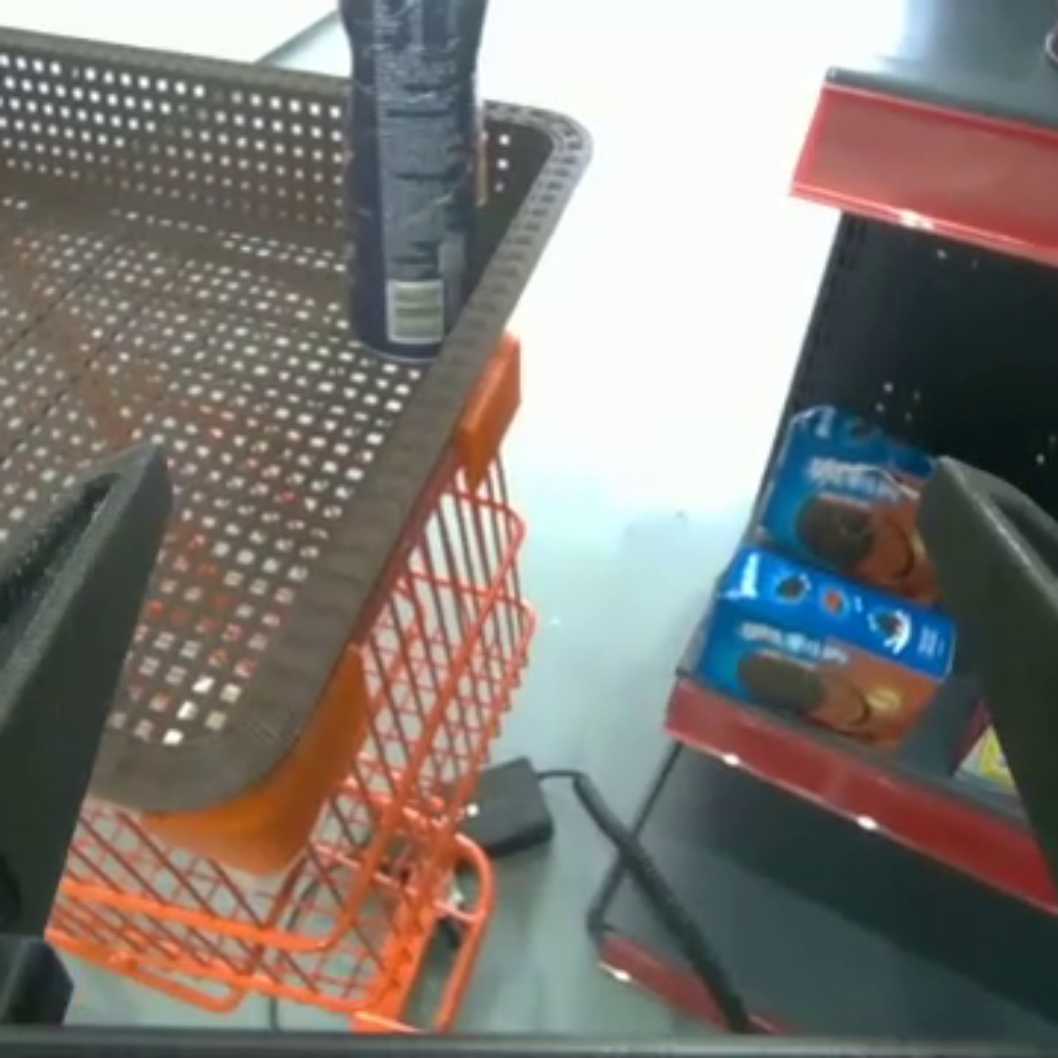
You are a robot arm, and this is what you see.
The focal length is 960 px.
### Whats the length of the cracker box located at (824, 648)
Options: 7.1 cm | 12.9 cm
12.9 cm

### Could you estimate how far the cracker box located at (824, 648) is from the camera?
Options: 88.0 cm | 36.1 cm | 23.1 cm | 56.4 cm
56.4 cm

